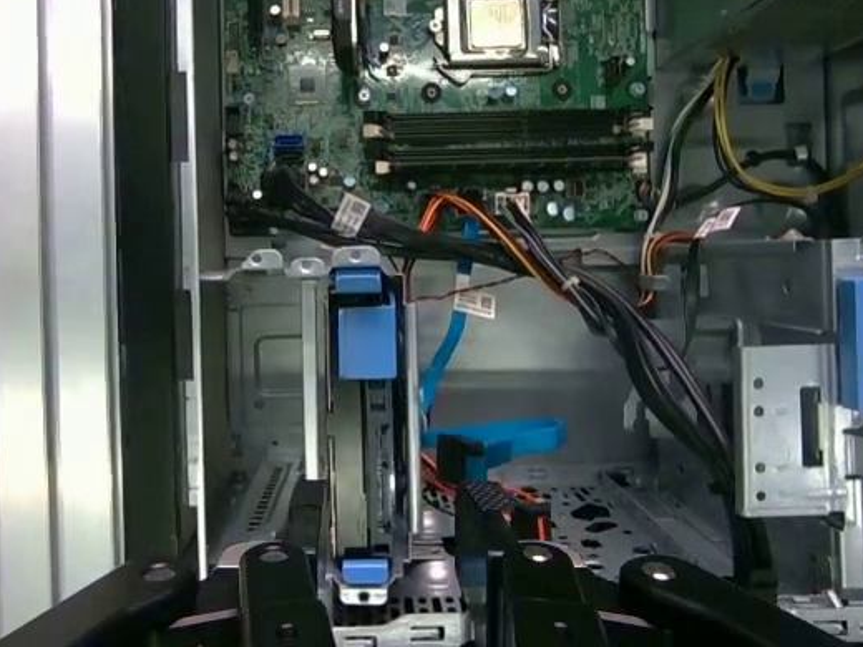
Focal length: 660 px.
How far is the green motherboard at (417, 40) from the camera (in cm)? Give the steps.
Physical size ≈ 24.5 cm
Endpoints: (226, 40), (648, 40)
Apparent size = 648 − 226 = 422 px
Depth = focal length × physical size / apparent size = 660 × 24.5 / 422 = 38.3 cm
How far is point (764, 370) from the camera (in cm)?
23.1
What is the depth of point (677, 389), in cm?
29.8
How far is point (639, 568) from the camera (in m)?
0.110
